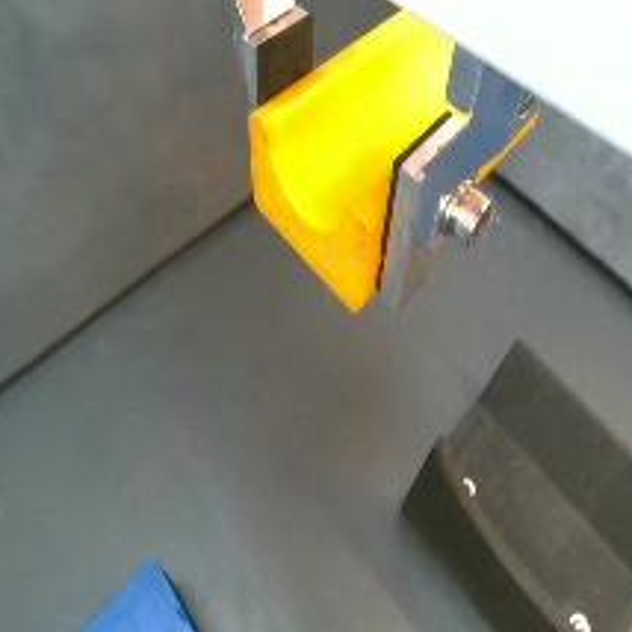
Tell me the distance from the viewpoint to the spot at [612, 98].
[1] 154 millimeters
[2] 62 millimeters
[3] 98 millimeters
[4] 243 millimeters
2
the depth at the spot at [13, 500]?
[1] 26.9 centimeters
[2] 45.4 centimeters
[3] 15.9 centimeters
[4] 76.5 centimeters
1
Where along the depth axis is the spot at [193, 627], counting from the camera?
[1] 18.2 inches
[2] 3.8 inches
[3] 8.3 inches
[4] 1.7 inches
3
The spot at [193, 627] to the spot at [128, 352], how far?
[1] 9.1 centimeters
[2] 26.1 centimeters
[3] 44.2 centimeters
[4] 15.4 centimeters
4
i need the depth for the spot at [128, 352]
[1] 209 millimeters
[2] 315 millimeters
2
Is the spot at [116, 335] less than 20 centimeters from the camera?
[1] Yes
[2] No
2
